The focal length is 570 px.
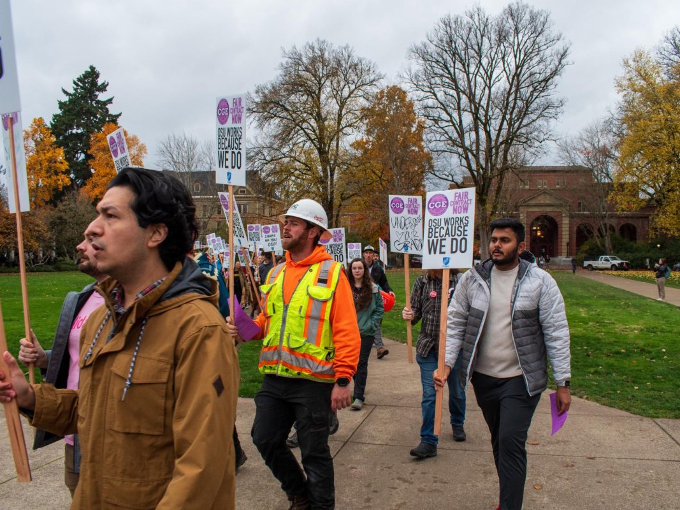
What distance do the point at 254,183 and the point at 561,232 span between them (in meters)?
44.8

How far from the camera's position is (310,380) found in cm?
359

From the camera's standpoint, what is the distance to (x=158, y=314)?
68.7 inches

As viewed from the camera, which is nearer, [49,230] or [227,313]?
[227,313]

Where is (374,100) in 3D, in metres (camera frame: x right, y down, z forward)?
(2.45, -10.97, 40.44)

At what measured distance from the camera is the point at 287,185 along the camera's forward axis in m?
38.4

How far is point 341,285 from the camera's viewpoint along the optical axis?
3785mm

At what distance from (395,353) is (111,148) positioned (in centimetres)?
702

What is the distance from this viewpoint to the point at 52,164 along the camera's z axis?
5266 centimetres

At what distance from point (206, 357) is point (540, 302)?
2717mm

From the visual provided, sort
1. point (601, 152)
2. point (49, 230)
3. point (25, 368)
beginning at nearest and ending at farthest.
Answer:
1. point (25, 368)
2. point (49, 230)
3. point (601, 152)

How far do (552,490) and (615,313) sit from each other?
14.3m

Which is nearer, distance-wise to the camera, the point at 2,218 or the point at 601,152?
the point at 2,218

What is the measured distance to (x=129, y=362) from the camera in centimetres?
172

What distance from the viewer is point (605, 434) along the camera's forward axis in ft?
18.9

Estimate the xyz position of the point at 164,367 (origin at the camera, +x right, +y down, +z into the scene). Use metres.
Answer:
(-0.52, 0.33, 1.68)

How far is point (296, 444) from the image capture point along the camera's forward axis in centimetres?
542

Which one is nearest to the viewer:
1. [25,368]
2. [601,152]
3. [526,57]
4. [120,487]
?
[120,487]

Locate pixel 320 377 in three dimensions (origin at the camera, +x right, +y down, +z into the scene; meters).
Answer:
(-0.12, 0.77, 3.56)

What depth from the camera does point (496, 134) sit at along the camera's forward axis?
39163 millimetres

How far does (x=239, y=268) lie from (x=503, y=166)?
110 feet

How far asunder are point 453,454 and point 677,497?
1.79 metres

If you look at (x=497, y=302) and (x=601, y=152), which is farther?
(x=601, y=152)
